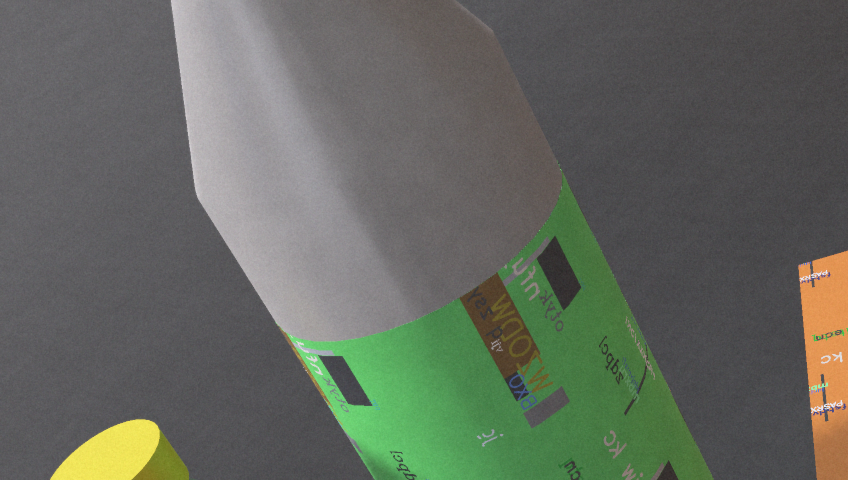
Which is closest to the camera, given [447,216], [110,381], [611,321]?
[447,216]

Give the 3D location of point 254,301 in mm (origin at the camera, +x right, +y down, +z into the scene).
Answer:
(-84, 30, 718)

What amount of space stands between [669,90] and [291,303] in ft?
1.374

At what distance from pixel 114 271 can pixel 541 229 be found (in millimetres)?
559

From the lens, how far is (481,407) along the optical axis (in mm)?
320

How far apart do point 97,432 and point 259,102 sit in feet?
1.372

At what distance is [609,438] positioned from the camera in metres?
0.335

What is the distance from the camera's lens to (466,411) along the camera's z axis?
320 millimetres

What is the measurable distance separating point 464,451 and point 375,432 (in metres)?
0.021

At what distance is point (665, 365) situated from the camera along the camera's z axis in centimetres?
51.8

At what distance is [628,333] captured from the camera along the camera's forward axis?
343mm

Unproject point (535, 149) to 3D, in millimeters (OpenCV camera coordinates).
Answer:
(25, -20, 320)

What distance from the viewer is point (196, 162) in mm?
317

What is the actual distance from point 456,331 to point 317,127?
5.4 cm

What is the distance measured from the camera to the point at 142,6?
135.8cm

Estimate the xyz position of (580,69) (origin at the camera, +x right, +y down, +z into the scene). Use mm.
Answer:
(83, -90, 769)

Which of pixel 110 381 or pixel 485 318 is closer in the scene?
pixel 485 318

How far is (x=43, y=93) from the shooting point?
4.125 feet

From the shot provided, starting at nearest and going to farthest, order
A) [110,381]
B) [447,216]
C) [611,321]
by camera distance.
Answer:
1. [447,216]
2. [611,321]
3. [110,381]

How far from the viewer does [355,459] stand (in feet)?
1.836

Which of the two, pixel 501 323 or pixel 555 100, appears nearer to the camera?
pixel 501 323

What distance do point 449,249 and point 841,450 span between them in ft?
0.565

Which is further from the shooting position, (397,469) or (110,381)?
(110,381)
